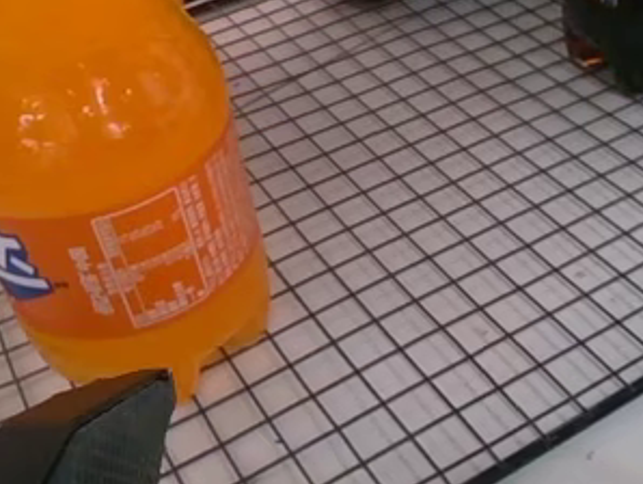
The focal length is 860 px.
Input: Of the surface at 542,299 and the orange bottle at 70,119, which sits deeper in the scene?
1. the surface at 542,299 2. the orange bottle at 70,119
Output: 1.
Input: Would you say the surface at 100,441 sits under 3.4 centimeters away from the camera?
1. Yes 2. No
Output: 2.
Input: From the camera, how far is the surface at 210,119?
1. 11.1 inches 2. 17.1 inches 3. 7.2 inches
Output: 3.
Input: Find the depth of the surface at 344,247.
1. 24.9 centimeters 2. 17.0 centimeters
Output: 1.
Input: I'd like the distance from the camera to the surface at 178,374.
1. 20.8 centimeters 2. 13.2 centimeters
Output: 1.
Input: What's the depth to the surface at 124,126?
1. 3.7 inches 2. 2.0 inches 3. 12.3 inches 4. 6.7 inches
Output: 4.
